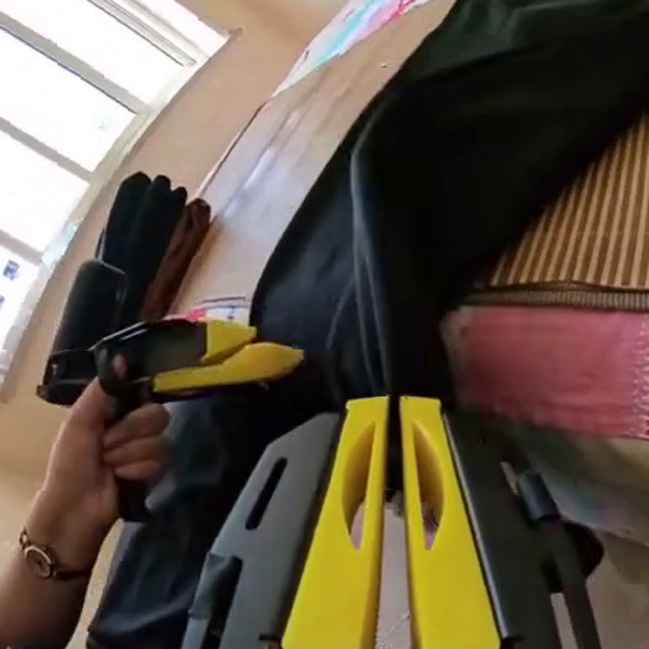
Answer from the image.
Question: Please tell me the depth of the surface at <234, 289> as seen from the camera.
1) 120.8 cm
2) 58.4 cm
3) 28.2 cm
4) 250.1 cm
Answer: 2) 58.4 cm

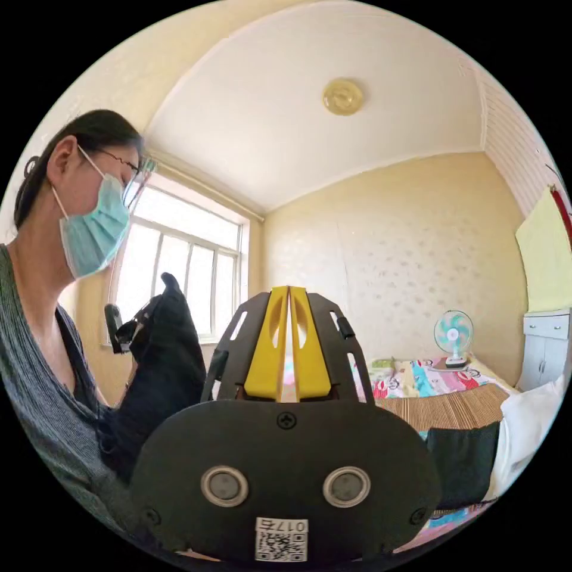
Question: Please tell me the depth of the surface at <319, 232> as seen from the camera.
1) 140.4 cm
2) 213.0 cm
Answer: 2) 213.0 cm

